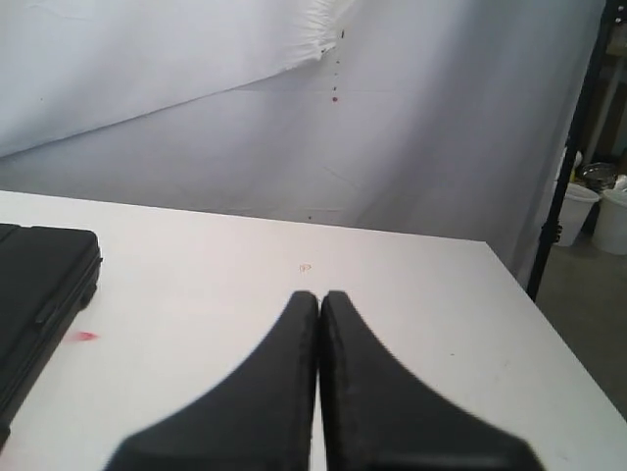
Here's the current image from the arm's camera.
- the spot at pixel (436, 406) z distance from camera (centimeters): 6.7
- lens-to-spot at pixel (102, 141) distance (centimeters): 95.5
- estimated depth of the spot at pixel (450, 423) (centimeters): 6.2
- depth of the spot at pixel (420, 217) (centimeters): 107.5
